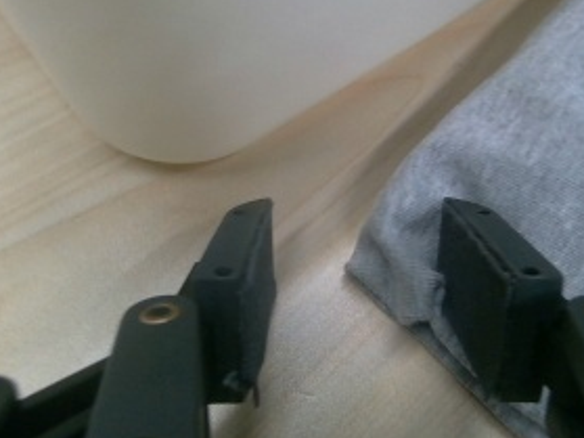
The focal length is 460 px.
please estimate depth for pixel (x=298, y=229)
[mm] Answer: ~121mm
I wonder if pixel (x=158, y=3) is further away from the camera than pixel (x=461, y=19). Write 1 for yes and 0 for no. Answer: 0
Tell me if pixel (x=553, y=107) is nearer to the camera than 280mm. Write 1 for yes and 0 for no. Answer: 1
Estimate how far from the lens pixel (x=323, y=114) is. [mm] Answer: ~139mm
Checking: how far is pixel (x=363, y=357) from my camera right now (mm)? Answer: ~107mm
